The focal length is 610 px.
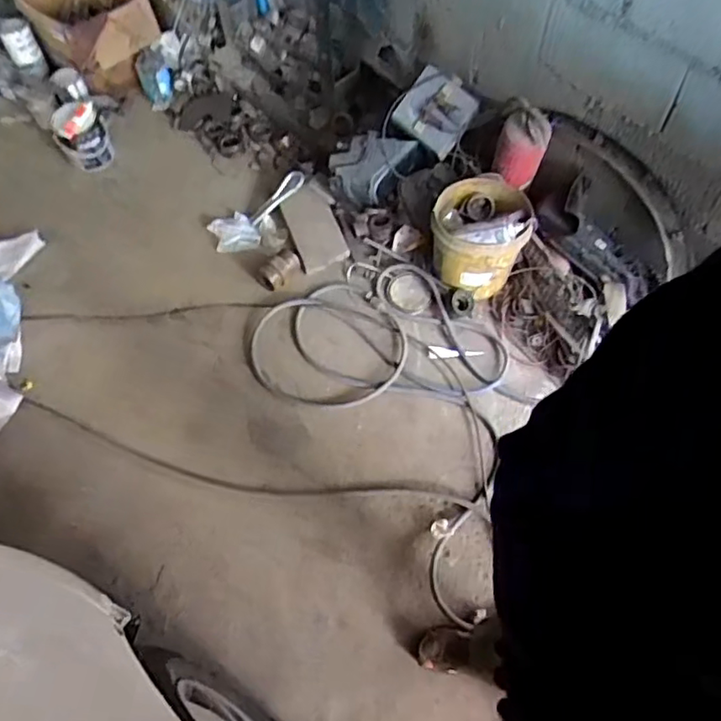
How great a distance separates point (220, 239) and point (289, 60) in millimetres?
865

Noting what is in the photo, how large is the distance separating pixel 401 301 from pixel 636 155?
29.32 inches

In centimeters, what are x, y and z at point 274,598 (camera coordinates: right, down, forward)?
(-20.7, 57.3, 147.2)

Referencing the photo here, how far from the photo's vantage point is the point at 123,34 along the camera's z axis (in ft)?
7.282

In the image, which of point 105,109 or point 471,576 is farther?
point 105,109

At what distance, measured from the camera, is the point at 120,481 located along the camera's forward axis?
5.275ft

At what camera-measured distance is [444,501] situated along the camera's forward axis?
1.562 metres

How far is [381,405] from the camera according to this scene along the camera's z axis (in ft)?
5.589

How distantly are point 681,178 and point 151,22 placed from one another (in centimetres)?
198.0

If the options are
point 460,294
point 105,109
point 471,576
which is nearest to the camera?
point 471,576

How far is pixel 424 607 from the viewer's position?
144.4 centimetres

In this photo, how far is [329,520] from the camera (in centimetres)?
155.6

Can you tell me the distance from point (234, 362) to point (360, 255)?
522 mm

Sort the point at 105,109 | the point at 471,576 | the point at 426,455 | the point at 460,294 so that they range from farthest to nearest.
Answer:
1. the point at 105,109
2. the point at 460,294
3. the point at 426,455
4. the point at 471,576

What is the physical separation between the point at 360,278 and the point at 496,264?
44.3cm

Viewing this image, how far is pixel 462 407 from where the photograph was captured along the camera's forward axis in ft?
5.566

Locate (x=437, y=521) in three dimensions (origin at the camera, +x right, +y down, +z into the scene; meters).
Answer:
(0.192, 0.401, 1.523)

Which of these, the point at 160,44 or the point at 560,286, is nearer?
the point at 560,286

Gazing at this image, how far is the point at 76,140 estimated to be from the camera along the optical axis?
7.066 ft

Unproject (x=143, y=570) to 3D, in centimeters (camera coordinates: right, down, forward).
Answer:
(-53.3, 51.4, 150.0)

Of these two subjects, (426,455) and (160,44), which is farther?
(160,44)

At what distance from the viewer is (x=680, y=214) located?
156.2 centimetres

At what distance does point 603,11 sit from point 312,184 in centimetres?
98.9
